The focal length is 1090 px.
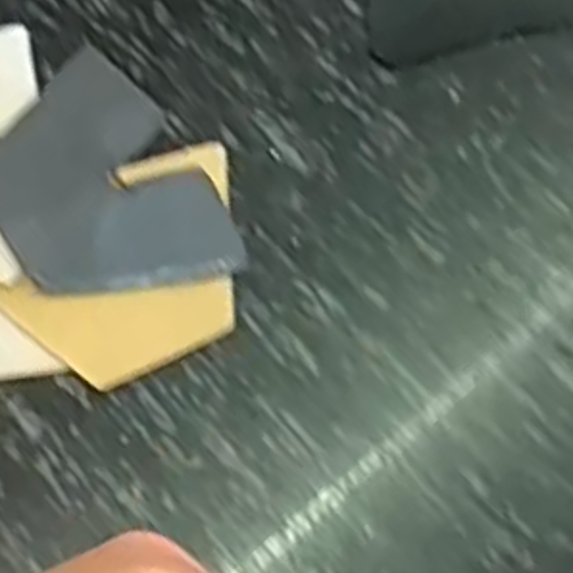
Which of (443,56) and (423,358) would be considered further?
(443,56)

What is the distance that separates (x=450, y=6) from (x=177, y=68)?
3.45 inches

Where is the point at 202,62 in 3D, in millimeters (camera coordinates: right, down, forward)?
(-26, -67, 339)

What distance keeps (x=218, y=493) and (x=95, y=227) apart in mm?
83

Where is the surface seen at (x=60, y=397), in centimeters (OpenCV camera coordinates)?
(-6.1, 3.0, 28.9)

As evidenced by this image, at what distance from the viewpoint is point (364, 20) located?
13.84 inches

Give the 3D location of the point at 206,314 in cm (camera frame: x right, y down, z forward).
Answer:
(-2.2, 0.8, 30.2)

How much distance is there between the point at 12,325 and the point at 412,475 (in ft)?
0.38

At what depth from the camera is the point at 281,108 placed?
1.100 feet

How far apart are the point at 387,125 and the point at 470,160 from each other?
2.7 cm

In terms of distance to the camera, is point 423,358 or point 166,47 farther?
point 166,47

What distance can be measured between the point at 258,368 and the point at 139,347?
0.108 feet

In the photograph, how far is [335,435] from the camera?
0.29 meters

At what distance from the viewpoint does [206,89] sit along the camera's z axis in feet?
1.10

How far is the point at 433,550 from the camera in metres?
0.28

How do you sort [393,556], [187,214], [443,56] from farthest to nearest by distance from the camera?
[443,56] → [187,214] → [393,556]

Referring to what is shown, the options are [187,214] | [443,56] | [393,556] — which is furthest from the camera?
[443,56]

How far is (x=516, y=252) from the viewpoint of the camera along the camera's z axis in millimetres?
322

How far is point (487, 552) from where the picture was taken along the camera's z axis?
0.931ft

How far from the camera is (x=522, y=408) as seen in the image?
30.2 cm

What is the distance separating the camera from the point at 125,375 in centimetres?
29.2

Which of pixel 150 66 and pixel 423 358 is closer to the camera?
pixel 423 358
